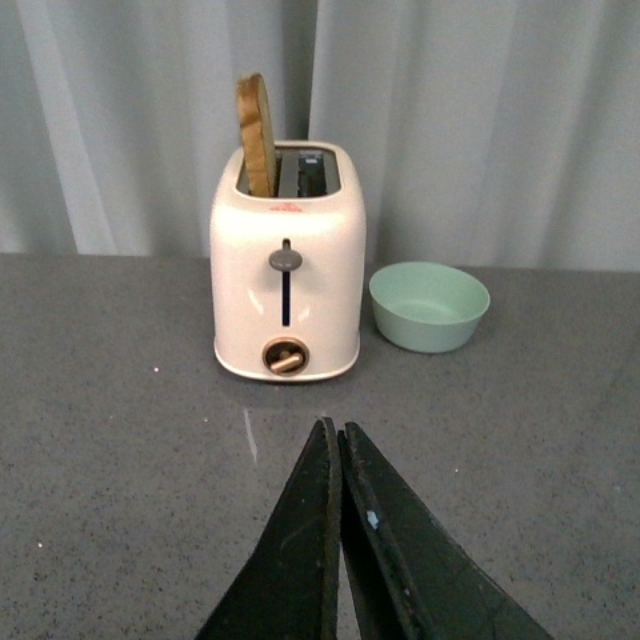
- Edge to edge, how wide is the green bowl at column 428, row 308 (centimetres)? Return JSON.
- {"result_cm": 11.4}
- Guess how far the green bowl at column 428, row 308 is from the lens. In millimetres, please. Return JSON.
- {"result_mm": 595}
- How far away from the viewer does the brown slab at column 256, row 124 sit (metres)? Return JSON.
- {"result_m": 0.429}
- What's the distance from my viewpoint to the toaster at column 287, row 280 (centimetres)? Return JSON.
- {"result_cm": 41.0}
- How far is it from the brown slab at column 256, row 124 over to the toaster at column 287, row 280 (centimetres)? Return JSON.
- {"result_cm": 13.2}
